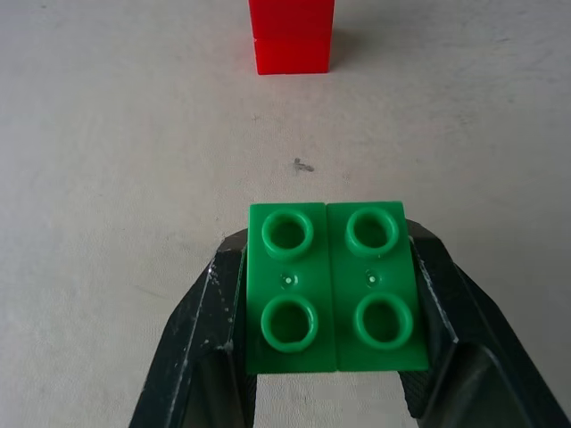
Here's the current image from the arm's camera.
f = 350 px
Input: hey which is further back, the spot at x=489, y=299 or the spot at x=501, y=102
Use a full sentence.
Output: Between the spot at x=489, y=299 and the spot at x=501, y=102, the one lying at greater depth is the spot at x=501, y=102.
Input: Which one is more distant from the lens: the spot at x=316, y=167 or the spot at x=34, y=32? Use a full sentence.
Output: Between the spot at x=316, y=167 and the spot at x=34, y=32, the object deeper in the scene is the spot at x=34, y=32.
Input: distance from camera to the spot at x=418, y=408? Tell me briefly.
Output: The spot at x=418, y=408 sits 7.0 centimeters from the camera.
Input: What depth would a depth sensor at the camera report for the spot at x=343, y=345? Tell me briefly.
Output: The depth at the spot at x=343, y=345 is 6.5 centimeters.
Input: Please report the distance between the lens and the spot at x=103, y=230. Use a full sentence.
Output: Seen from the camera, the spot at x=103, y=230 lies at a depth of 13.4 centimeters.
